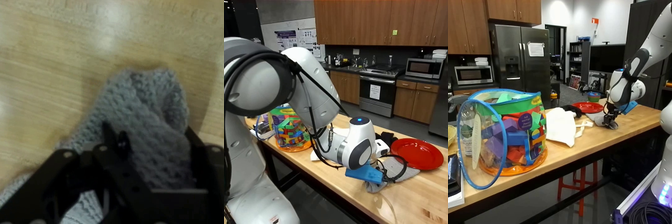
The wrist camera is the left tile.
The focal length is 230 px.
Depth reading at the gray knitted cloth at (135, 105)? [centimetres] Round it. Return JSON. Answer: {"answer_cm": 14}
Judge whether the surface at (122, 130) lies more than 9.7 centimeters away from the camera. Return JSON. Answer: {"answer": true}
between the surface at (105, 202) and the surface at (121, 127) which is further from camera
Return JSON. Answer: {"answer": "surface at (121, 127)"}
What's the camera depth reading for the surface at (23, 105)? [centimetres] Round it. Return JSON. Answer: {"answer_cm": 17}
Tell me how far into the scene the surface at (18, 51) sits, measured from the camera. [centimetres] Round it. Return JSON. Answer: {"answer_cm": 15}
I'd like the distance from the camera to the surface at (205, 25). [centimetres] Round it. Return JSON. Answer: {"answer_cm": 13}
Quick one: depth of the surface at (172, 161)? [centimetres] Round it. Return JSON. Answer: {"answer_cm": 14}
